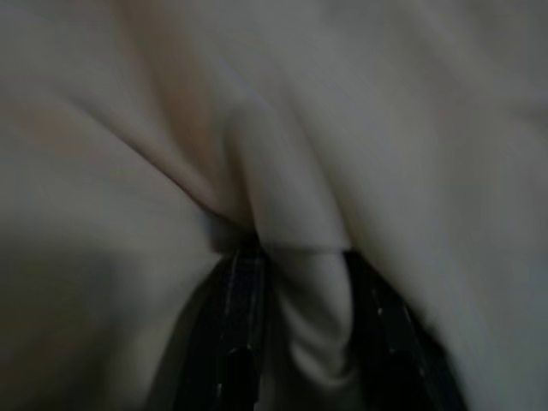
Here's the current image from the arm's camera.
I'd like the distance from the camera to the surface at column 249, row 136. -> 3.2 inches
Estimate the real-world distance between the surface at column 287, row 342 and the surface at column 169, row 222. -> 1.6 inches
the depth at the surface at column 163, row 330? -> 3.1 inches
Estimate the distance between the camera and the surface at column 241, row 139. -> 3.3 inches
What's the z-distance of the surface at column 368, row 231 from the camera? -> 3.1 inches
